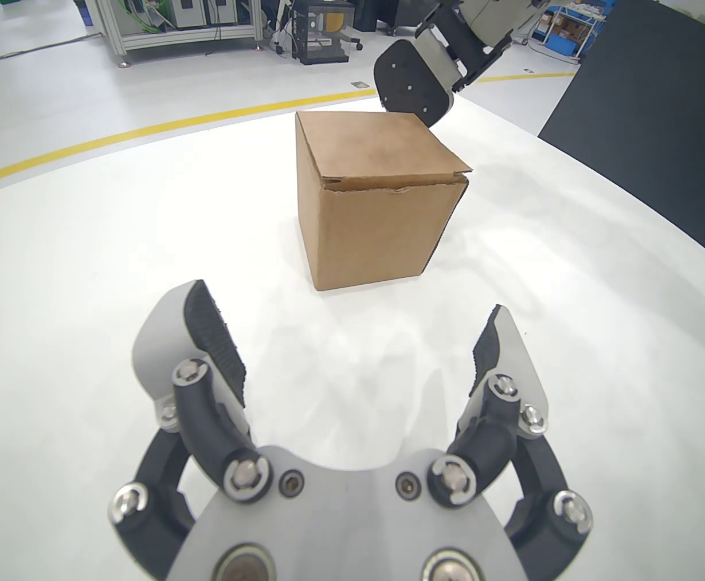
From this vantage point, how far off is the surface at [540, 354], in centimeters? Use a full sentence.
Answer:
Relative to the camera, the surface at [540, 354] sits at a depth of 18.5 cm.
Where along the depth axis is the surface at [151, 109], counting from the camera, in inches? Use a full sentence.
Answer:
The z-distance from the camera to the surface at [151, 109] is 61.5 in.
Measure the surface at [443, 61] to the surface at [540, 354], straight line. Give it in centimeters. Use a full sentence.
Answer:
Between the surface at [443, 61] and the surface at [540, 354], the distance is 20.7 cm.
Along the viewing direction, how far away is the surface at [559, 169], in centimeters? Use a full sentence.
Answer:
The surface at [559, 169] is at a depth of 34.8 cm.
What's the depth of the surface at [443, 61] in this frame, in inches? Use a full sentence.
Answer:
The range from the camera to the surface at [443, 61] is 6.9 in.
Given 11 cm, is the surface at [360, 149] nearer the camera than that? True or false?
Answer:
false
